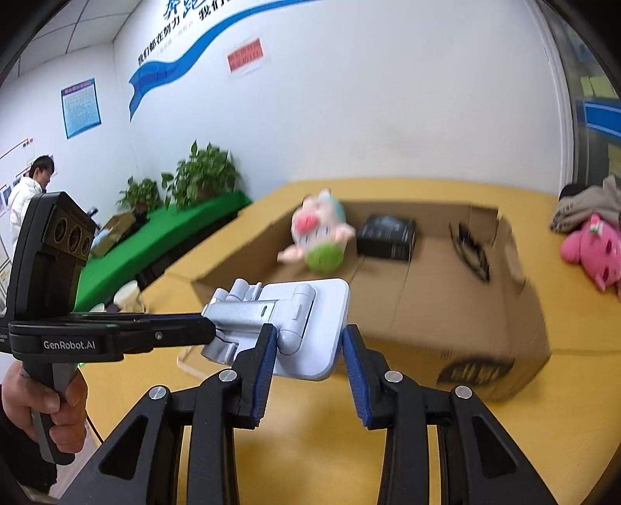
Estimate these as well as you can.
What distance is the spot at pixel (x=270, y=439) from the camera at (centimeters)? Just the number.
20.0

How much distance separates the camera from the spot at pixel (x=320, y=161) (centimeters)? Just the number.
101.9

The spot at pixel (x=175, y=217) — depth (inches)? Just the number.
46.4

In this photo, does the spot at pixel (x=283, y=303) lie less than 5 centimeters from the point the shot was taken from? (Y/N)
N

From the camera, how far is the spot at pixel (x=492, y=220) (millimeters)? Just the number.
349

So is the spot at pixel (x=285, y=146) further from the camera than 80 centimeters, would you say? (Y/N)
Y

